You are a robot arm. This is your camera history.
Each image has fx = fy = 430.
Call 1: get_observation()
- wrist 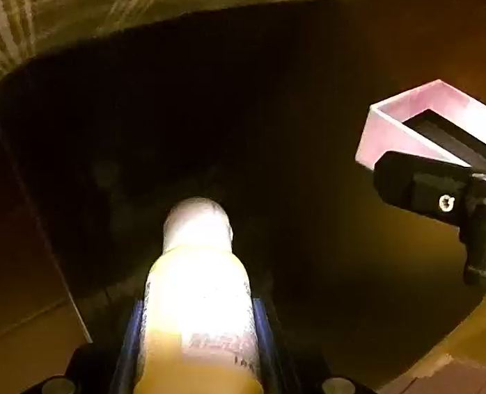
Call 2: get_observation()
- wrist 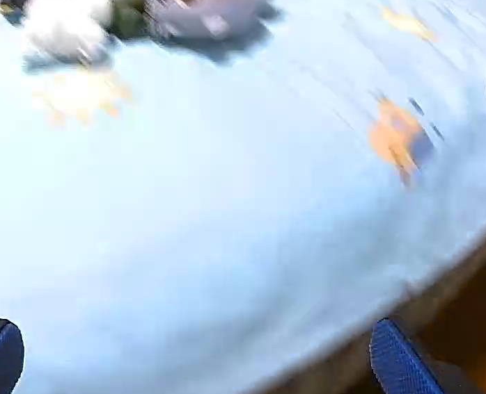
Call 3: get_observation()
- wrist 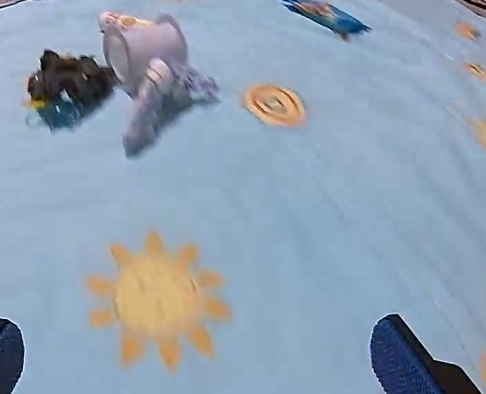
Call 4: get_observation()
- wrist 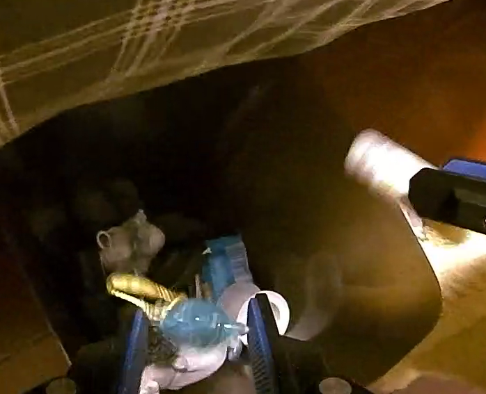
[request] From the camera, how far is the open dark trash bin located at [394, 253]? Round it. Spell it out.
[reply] Twenty-three centimetres.
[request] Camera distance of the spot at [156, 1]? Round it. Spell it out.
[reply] Seven centimetres.
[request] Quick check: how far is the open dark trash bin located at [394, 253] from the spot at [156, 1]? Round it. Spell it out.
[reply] Twenty centimetres.
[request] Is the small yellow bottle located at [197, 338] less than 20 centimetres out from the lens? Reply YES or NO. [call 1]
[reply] YES.
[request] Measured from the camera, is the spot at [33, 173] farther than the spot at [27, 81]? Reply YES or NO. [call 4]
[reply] YES.
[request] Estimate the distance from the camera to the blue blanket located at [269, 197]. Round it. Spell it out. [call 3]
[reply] Twenty-three centimetres.
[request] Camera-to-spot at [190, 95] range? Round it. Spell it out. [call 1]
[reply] Eighteen centimetres.
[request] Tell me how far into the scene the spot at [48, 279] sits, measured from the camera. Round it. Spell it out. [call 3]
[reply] Eighteen centimetres.
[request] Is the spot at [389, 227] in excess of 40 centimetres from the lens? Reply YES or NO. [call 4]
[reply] NO.
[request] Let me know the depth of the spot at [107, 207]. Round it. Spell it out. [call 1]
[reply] Sixteen centimetres.
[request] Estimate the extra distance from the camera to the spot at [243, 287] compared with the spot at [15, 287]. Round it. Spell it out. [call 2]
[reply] Three centimetres.
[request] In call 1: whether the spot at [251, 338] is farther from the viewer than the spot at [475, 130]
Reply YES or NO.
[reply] NO.
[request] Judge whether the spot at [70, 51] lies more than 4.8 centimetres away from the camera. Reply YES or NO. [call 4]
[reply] YES.
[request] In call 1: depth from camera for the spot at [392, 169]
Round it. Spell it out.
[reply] Fourteen centimetres.
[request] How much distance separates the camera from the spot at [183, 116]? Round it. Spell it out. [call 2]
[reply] Twenty-two centimetres.
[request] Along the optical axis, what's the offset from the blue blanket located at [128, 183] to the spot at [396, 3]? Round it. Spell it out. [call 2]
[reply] Twenty-one centimetres.
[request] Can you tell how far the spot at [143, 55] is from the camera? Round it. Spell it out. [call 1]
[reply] Eighteen centimetres.
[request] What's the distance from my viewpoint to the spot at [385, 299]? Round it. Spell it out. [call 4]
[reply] Twenty-three centimetres.
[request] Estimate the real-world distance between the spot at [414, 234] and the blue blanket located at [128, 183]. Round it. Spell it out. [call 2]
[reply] Fifteen centimetres.
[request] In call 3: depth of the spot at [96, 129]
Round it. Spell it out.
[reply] Twenty-six centimetres.
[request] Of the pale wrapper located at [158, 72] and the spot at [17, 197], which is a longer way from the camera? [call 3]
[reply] The pale wrapper located at [158, 72].
